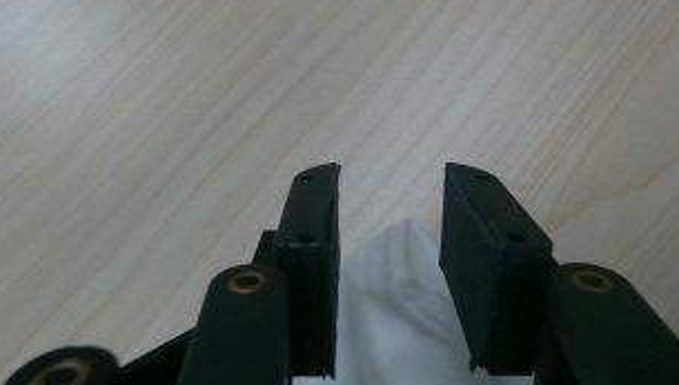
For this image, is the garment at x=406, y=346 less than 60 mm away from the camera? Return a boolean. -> false
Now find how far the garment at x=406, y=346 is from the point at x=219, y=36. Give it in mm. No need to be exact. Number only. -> 141
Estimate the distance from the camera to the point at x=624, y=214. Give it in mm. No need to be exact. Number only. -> 151
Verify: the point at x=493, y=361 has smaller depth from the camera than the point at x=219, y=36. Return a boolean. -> true
